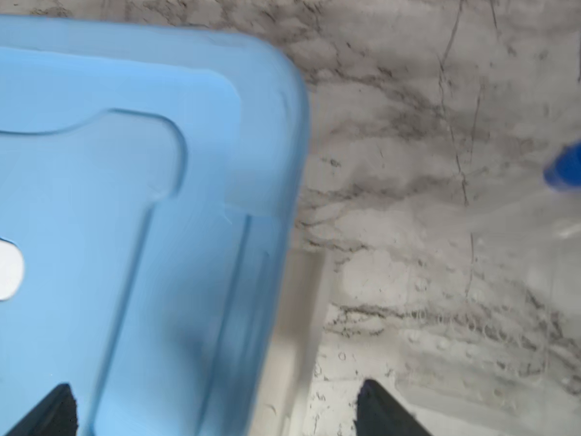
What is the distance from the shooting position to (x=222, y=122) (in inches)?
5.08

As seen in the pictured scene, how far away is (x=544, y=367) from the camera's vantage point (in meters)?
0.283

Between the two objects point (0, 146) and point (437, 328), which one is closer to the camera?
point (0, 146)

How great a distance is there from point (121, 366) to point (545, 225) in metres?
0.314

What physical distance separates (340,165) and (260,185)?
197mm

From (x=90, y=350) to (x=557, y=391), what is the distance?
312 millimetres

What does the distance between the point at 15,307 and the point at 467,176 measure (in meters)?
0.324

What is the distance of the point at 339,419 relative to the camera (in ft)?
0.902

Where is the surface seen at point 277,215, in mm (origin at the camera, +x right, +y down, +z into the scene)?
(-6, -1, 122)

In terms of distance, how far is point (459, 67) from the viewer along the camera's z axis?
1.063 feet

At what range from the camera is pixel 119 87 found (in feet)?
0.437

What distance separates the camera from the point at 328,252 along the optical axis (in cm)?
29.8

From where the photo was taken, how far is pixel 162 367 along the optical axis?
11.3 centimetres

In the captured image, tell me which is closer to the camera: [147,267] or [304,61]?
[147,267]

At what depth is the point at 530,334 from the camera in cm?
28.7

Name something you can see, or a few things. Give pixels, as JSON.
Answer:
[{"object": "blurred clear tube", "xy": [515, 219]}]

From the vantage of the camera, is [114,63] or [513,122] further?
[513,122]

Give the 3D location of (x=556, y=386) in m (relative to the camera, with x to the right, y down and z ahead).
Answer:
(0.177, 0.110, 0.281)
